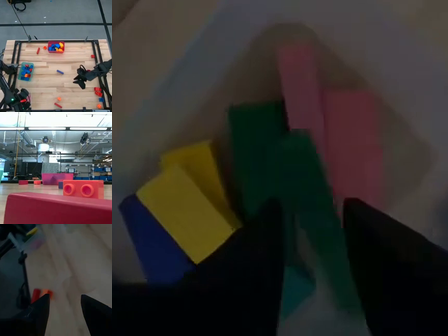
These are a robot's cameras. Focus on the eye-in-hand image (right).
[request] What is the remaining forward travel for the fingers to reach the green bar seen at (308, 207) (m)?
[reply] 0.035 m
